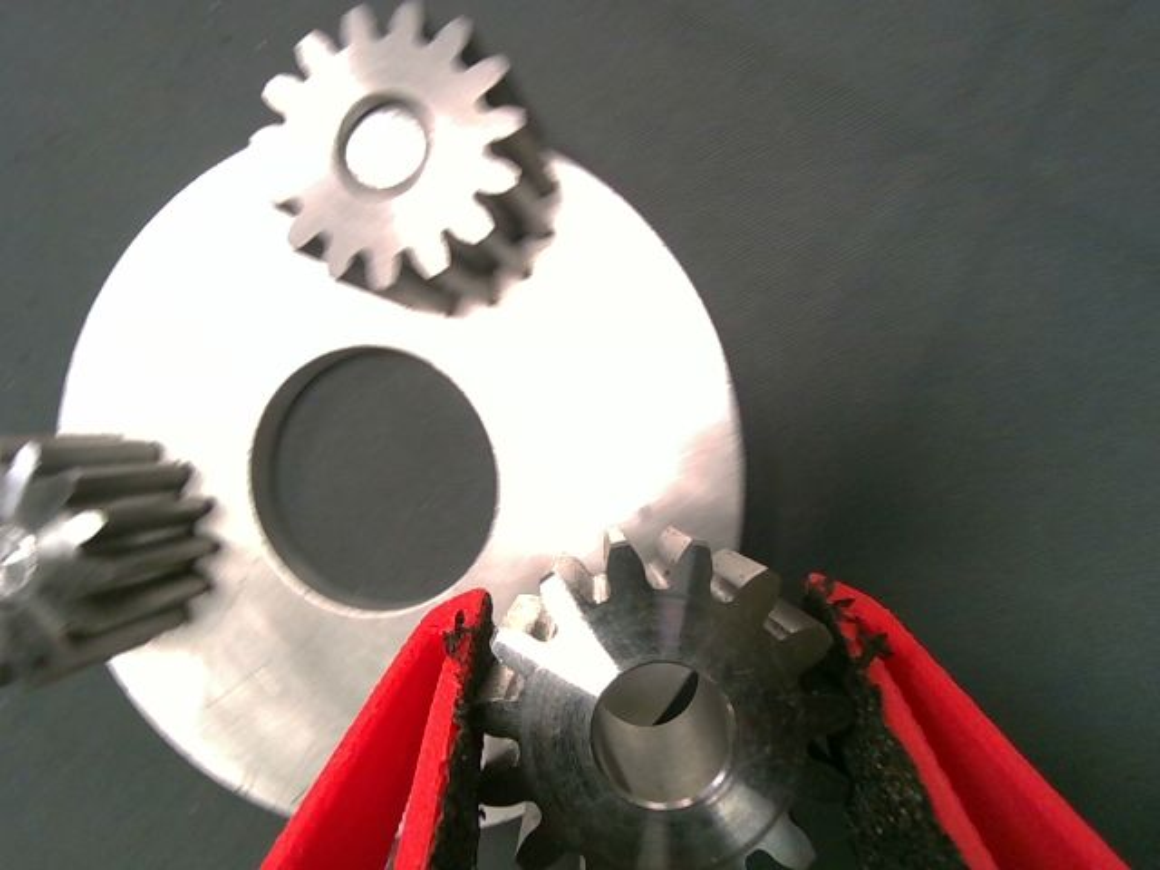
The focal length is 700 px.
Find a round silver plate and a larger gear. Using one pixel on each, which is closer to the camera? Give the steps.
Round silver plate: at (593, 376), depth ~ 13.1 cm
Larger gear: at (649, 702), depth ~ 8.2 cm
Depths: 8.2 < 13.1
Closer: larger gear
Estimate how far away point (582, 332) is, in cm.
13.1
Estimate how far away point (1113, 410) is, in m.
0.13
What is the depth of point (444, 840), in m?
0.06
